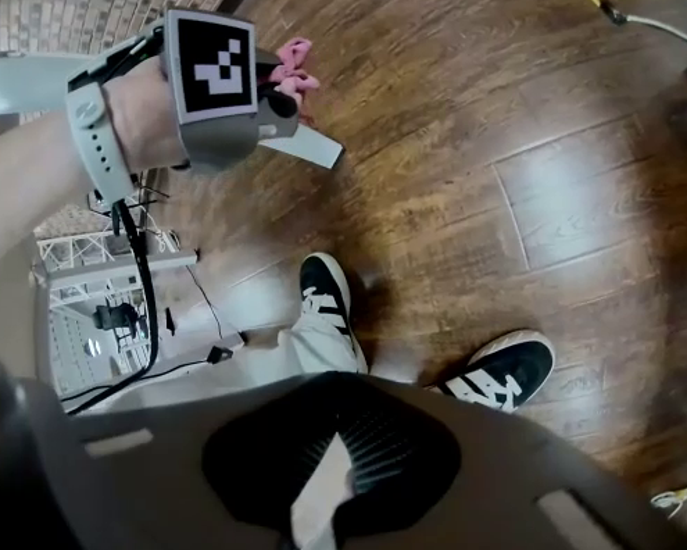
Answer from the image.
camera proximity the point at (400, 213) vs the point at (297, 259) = point at (400, 213)
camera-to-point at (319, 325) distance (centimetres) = 37.3
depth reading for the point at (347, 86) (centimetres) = 34.5
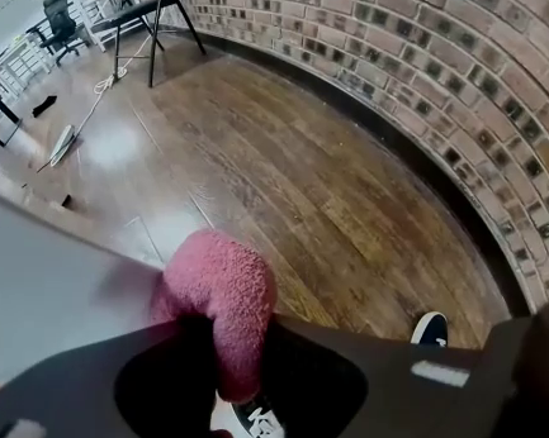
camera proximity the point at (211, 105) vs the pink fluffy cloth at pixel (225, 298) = pink fluffy cloth at pixel (225, 298)
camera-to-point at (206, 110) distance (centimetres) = 68.4
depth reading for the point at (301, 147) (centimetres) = 62.9
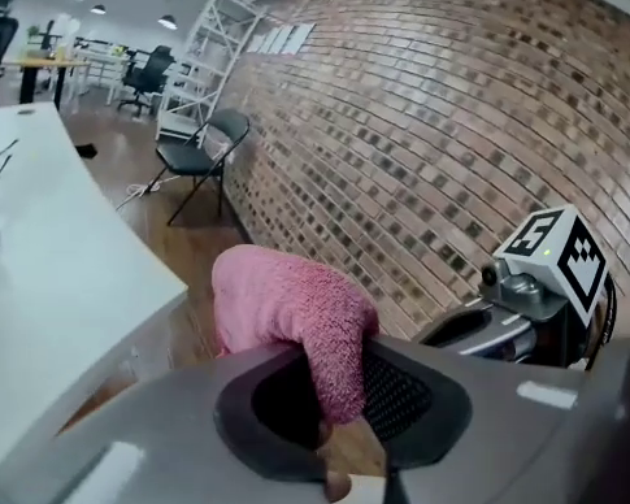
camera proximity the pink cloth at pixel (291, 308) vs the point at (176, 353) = pink cloth at pixel (291, 308)
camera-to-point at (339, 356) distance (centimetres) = 7.8
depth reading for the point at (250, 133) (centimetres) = 142.9
